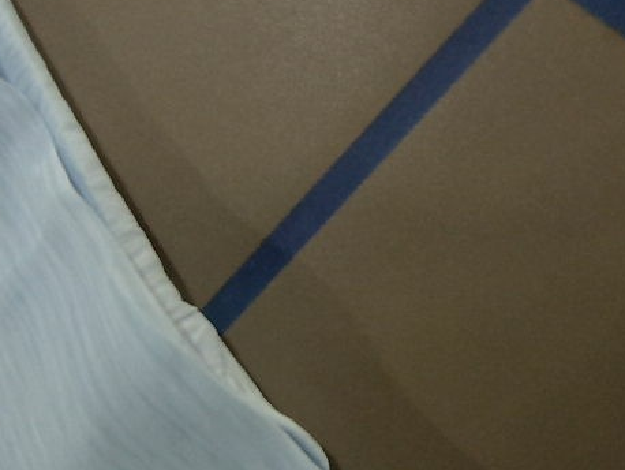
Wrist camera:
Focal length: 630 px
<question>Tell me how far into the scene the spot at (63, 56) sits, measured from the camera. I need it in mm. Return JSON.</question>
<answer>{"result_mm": 215}</answer>
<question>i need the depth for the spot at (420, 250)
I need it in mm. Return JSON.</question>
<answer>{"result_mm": 168}</answer>
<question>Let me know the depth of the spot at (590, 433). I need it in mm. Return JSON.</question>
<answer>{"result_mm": 149}</answer>
